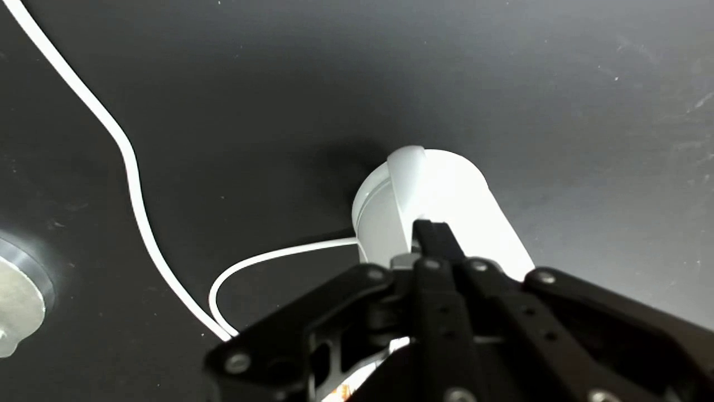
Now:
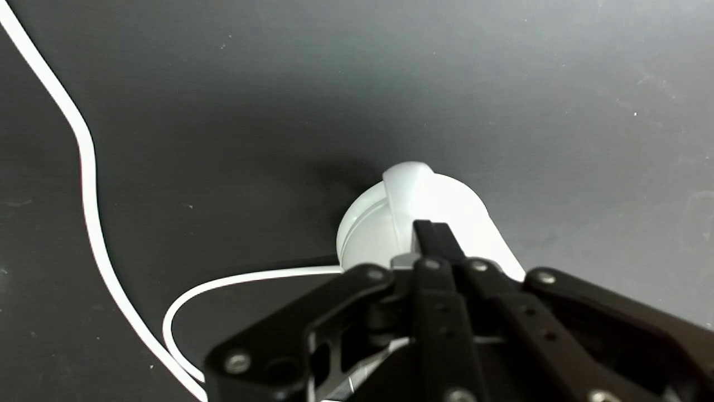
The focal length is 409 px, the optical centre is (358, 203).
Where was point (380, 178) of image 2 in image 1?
[386, 160]
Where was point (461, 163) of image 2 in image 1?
[458, 137]
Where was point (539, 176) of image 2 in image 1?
[531, 142]
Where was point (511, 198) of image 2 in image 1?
[506, 164]
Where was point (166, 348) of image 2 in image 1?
[213, 318]
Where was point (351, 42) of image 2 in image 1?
[350, 40]
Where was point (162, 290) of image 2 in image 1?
[206, 269]
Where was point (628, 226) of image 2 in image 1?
[617, 180]
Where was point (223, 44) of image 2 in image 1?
[237, 53]
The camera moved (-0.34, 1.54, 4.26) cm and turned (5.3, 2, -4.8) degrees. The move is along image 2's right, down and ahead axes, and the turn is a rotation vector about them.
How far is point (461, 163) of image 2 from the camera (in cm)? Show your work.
Same point in image 1: (458, 137)
Lens distortion: small
Corrected for the turn = (458, 137) rotated by (-5.3, -2, 4.8) degrees = (446, 184)
Disparity in y = 184 - 163 = 21 px
Pixels from centre = 184 - 203 = -19 px
Depth = (focal length × move down - pixels from centre × move ahead) / disparity = (409 × 1.54 - (-19) × 4.26) / 21 = (629.86 - (-80.94)) / 21 = 710.8 / 21 = 33.8 cm
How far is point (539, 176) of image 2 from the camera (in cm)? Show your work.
Same point in image 1: (531, 142)
Lens distortion: small
Corrected for the turn = (531, 142) rotated by (-5.3, -2, 4.8) degrees = (516, 195)
Disparity in x = 516 - 539 = -23 px
Pixels from centre = 516 - 358 = 158 px
Depth = (focal length × move right - pixels from centre × move ahead) / disparity = (409 × (-0.34) - 158 × 4.26) / (-23) = (-139.06 - 673.08) / (-23) = -812.14 / (-23) = 35.3 cm
